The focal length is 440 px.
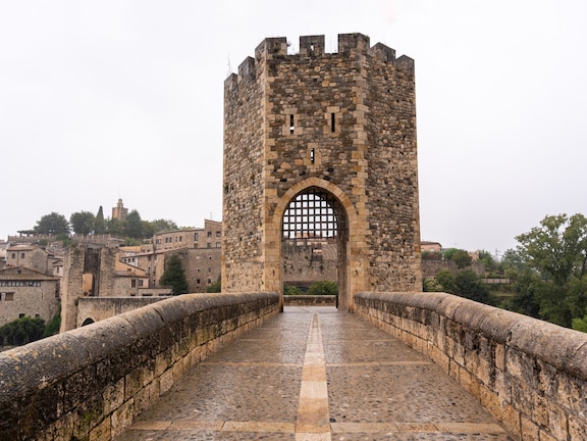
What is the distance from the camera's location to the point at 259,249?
41.5 ft

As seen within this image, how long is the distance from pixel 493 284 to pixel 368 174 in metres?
44.4

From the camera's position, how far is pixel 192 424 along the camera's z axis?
2845 millimetres

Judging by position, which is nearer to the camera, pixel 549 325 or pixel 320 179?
pixel 549 325

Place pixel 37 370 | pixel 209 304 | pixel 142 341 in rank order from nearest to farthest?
pixel 37 370 < pixel 142 341 < pixel 209 304

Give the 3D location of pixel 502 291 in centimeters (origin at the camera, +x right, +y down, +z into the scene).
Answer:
(2318, 784, 4926)

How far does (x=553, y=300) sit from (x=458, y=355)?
3400cm

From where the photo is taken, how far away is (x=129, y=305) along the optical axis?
1011 inches

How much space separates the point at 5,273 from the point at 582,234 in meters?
49.6

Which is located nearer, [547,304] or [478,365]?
[478,365]

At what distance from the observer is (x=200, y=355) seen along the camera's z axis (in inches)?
188

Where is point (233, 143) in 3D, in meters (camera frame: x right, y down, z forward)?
(-1.95, -2.51, 14.38)

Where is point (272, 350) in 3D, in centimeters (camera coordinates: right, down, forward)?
(-26, 164, 557)

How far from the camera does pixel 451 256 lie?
60.2 meters

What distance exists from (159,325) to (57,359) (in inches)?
57.6

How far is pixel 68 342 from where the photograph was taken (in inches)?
86.9

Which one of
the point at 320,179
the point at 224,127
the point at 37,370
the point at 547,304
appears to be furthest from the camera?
the point at 547,304

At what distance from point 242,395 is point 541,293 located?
115 feet

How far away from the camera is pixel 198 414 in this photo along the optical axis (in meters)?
3.03

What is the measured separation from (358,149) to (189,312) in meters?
9.25

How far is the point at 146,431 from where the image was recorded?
2697mm

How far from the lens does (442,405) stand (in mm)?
3259

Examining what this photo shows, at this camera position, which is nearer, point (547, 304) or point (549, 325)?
point (549, 325)
